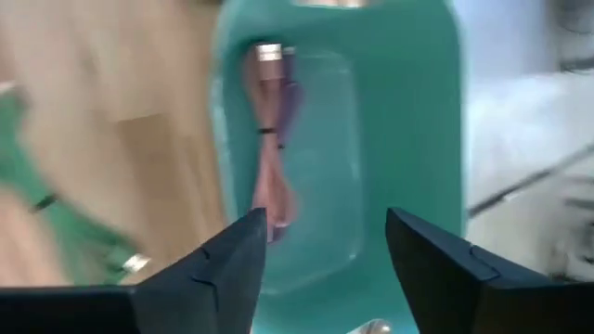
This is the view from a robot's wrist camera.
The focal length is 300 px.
<question>Is the teal bin at column 372, row 154 still farther away than 20 in along the line the tool tip is pointing?</question>
<answer>no</answer>
<question>How far do I shift left or right to line up with the teal bin at column 372, row 154 in inches?</question>
<answer>right 2.5</answer>
